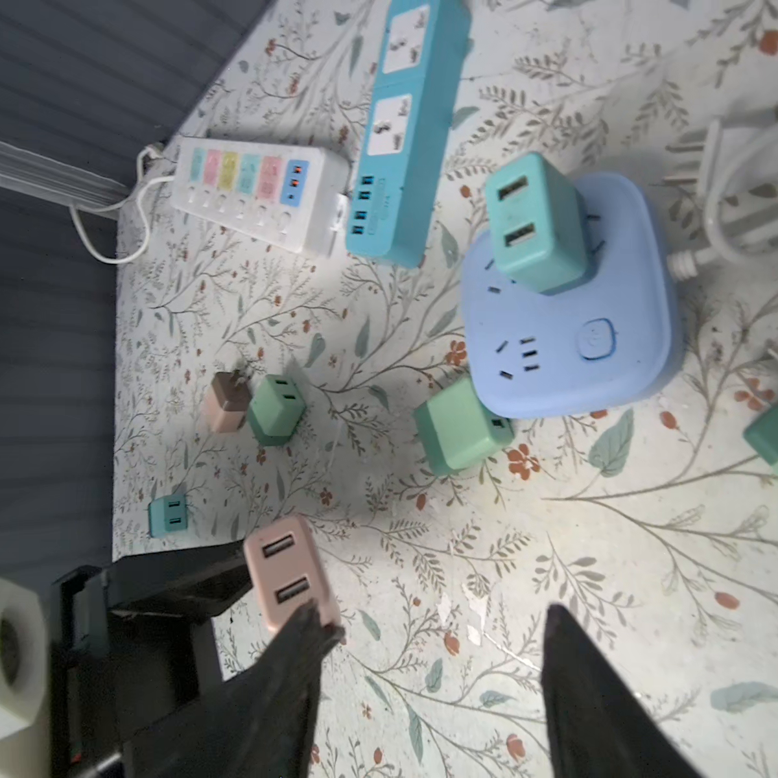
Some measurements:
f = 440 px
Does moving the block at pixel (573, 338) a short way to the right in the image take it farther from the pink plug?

yes

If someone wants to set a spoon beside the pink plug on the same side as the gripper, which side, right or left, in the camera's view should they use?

right

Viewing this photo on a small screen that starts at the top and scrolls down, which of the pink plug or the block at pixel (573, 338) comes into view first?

the block

